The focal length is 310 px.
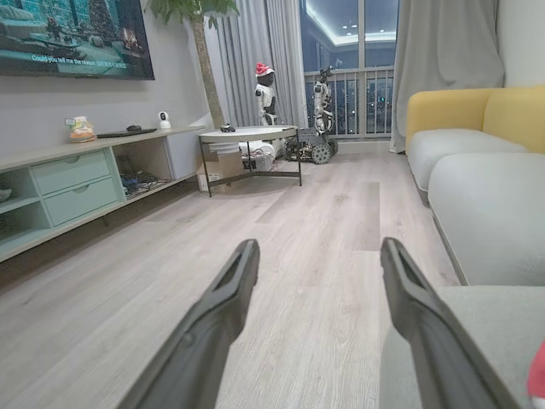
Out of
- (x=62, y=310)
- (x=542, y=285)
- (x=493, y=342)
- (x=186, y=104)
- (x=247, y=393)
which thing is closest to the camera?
(x=493, y=342)

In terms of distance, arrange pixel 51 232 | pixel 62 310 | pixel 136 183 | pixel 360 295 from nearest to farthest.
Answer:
pixel 360 295
pixel 62 310
pixel 51 232
pixel 136 183

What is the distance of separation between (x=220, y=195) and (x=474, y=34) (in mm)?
2928

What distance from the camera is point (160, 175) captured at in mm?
2341

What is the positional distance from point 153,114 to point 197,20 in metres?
0.901

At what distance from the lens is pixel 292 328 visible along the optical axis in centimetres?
96.5

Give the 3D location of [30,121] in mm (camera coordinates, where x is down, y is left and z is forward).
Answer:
(-442, 1282, 1810)

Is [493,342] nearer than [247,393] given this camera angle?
Yes

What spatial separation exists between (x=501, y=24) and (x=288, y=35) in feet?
7.209

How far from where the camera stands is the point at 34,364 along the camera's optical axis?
3.278 ft

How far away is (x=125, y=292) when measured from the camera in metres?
1.307

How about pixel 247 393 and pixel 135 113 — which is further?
pixel 135 113

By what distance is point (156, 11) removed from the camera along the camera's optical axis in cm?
258.7

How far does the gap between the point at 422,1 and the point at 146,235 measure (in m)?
3.366

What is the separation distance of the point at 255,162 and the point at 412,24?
86.57 inches

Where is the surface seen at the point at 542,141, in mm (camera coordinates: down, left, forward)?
(-329, -1406, 1419)

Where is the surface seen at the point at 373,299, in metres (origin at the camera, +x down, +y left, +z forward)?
(0.328, -0.349, 1.034)

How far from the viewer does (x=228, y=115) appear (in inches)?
143.56

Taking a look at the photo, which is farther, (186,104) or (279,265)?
(186,104)

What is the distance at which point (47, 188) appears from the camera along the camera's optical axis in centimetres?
157.1

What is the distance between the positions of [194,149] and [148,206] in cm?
54.0

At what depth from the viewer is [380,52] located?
11.346ft

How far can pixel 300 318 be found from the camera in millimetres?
1005
